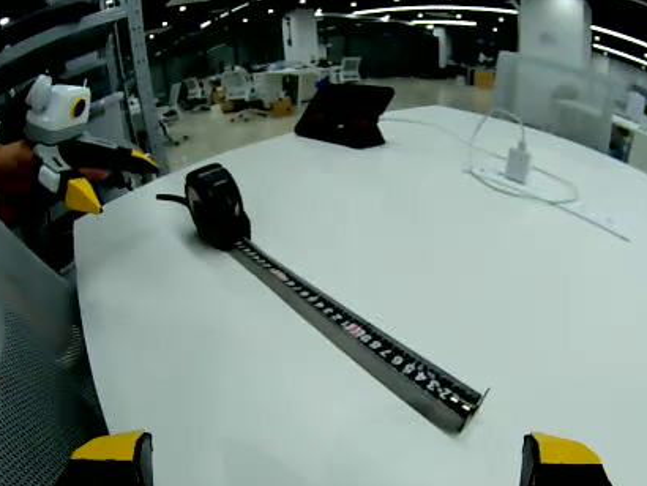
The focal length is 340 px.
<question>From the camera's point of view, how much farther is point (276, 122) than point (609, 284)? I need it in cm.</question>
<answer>359.5</answer>
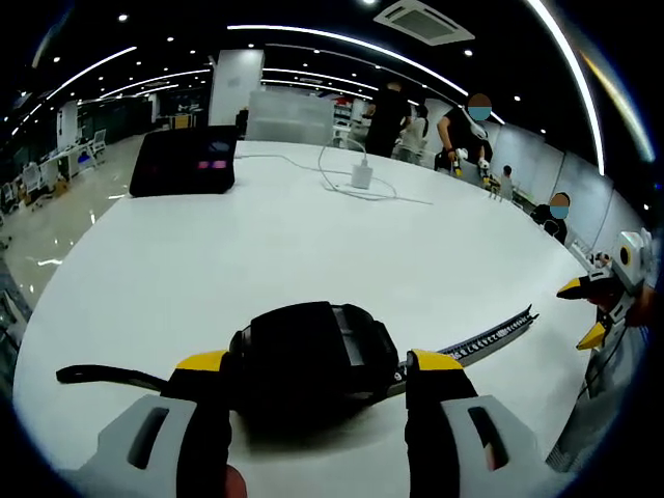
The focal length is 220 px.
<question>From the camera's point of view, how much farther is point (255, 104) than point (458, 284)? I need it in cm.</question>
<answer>62.2</answer>
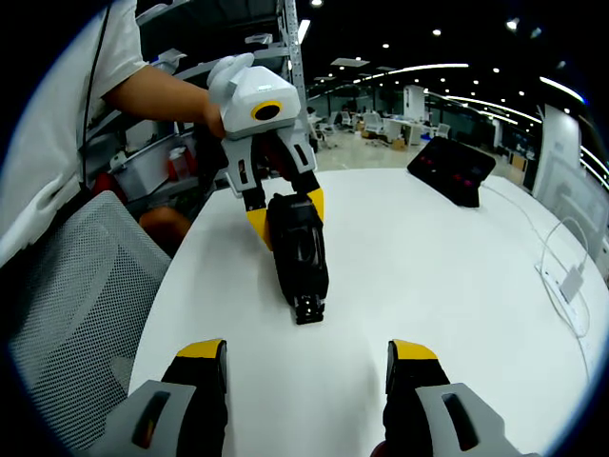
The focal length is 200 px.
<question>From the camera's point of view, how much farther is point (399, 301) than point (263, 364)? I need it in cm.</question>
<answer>3.7</answer>
